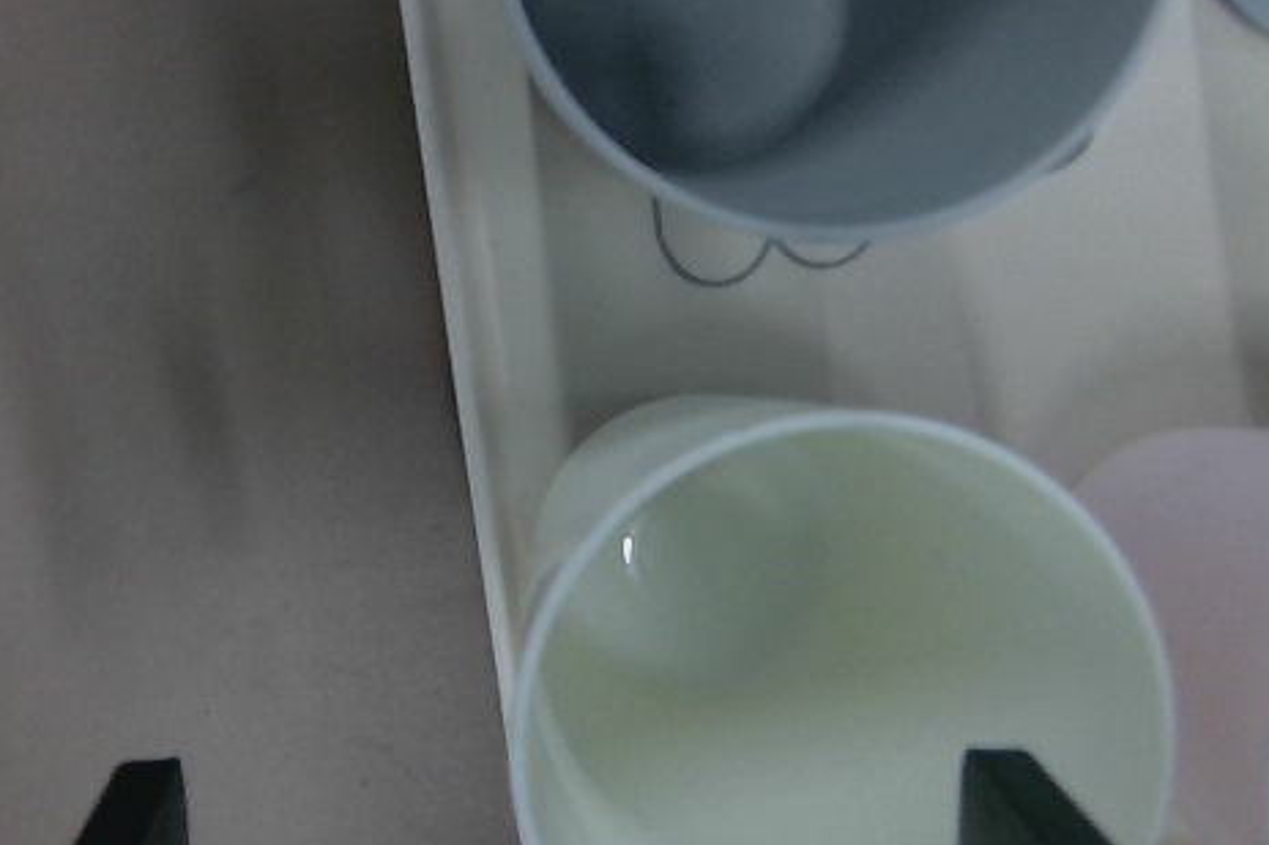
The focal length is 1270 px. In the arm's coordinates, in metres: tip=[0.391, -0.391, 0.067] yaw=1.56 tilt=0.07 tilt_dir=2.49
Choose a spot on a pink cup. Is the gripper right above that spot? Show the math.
Pink cup: pixel (1221, 515)
Spot straight below the gripper: (565, 782)
Offset right in the image ≈ 0.094 m
Offset up in the image ≈ 0.028 m
Image right, in the arm's axes = (cos(yaw), sin(yaw)) = (cos(1.56), sin(1.56)) = (0.011, 1.000)
Image up, in the arm's axes = (-sin(yaw), cos(yaw)) = (-1.000, 0.011)
Move = offset right * image right + offset up * image up = 0.094 * (0.011, 1.000) + 0.028 * (-1.000, 0.011) = (-0.027, 0.094) m
Target = tip + move = (0.391, -0.391) + (-0.027, 0.094) = (0.364, -0.297) m
Length of the move = sqrt((-0.027)^2 + 0.094^2) = 0.098 m
Lined up (within 0.02 m)? 0.098 >= 0.02, so no
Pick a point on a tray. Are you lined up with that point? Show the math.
Tray: pixel (1150, 293)
Spot straight below the gripper: (565, 782)
Offset right in the image ≈ 0.111 m
Offset up in the image ≈ 0.057 m
Image right, in the arm's axes = (cos(yaw), sin(yaw)) = (cos(1.56), sin(1.56)) = (0.011, 1.000)
Image up, in the arm's axes = (-sin(yaw), cos(yaw)) = (-1.000, 0.011)
Move = offset right * image right + offset up * image up = 0.111 * (0.011, 1.000) + 0.057 * (-1.000, 0.011) = (-0.056, 0.112) m
Target = tip + move = (0.391, -0.391) + (-0.056, 0.112) = (0.335, -0.279) m
Length of the move = sqrt((-0.056)^2 + 0.112^2) = 0.125 m
Lined up (within 0.02 m)? 0.125 >= 0.02, so no
